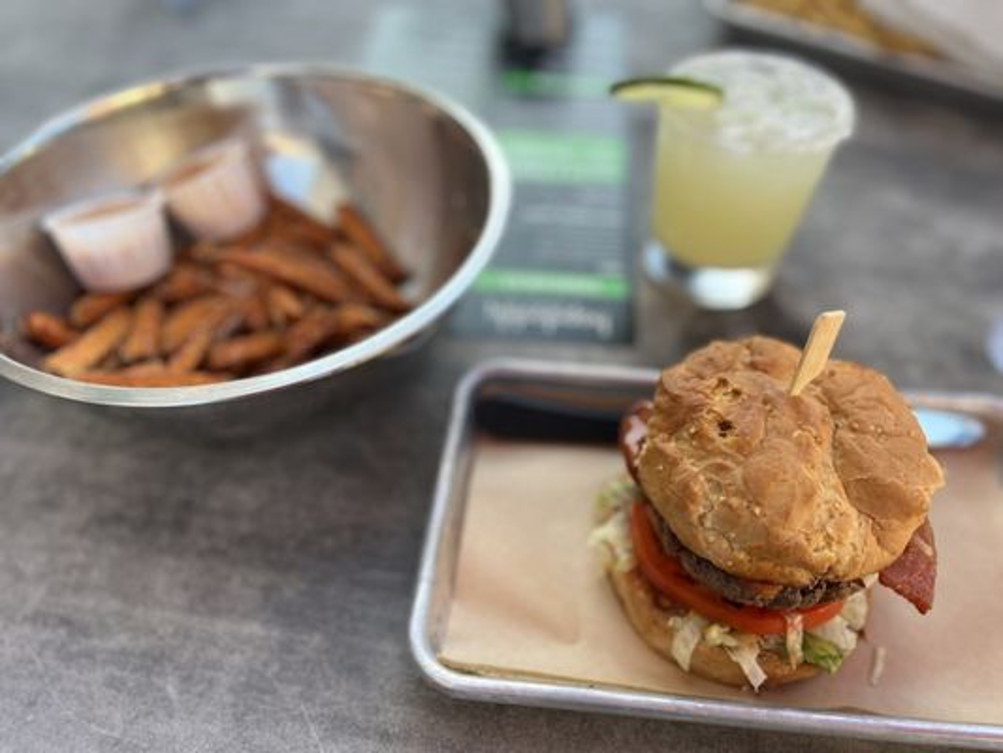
Q: Can you estimate how wide the burger @ <766, 514> actually is?
A) 0.12 m B) 0.23 m
A: A
Q: Can I get the width of the pale yellow drink @ <742, 170>?
A) 0.07 m B) 0.14 m C) 0.02 m D) 0.04 m
A: A
Q: Any idea how far the burger bottom bun @ <702, 652> is from the pile of fries @ <234, 305>?
A) 0.56 m B) 0.27 m C) 0.13 m D) 0.06 m
A: B
Q: What's the distance from my viewpoint to the pile of fries @ <234, 305>?
A) 0.55 m B) 1.04 m C) 0.29 m D) 0.16 m
A: A
Q: Measure the pale yellow drink @ <742, 170> for me, longest side.
A) 0.08 m B) 0.12 m C) 0.17 m D) 0.06 m
A: B
Q: I want to know how far the pale yellow drink @ <742, 170> is from the camera.
A) 1.09 m B) 0.27 m C) 0.54 m D) 0.13 m
A: C
